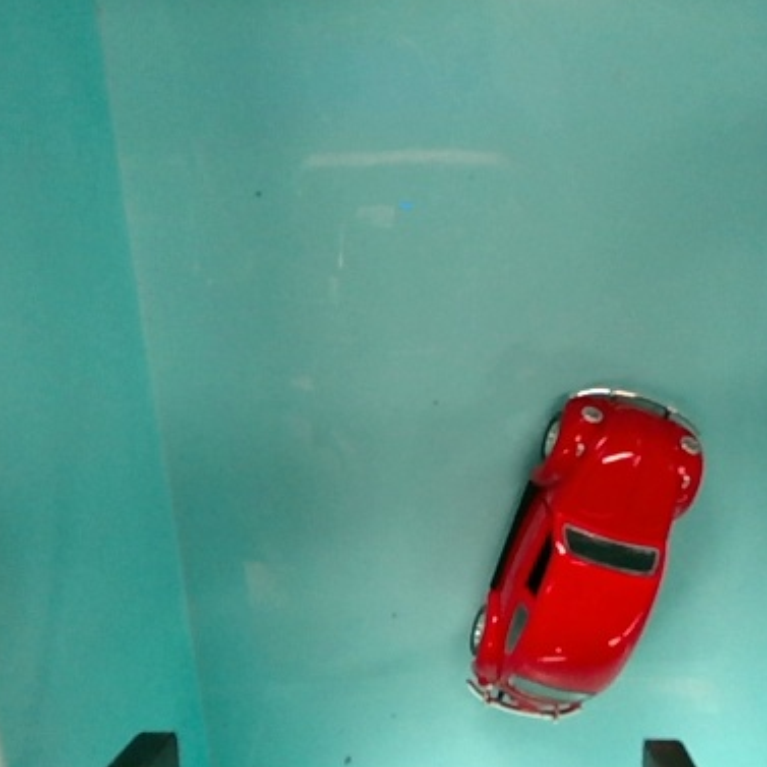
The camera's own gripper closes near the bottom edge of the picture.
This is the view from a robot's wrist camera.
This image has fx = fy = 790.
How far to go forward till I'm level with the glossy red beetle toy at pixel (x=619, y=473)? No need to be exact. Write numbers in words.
seventy-one millimetres
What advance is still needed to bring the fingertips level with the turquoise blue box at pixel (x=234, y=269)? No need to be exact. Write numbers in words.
seventy-three millimetres
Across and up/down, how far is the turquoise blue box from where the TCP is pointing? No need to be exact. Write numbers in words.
left: fifty-five millimetres, then up: one hundred eight millimetres
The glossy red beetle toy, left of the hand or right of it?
right
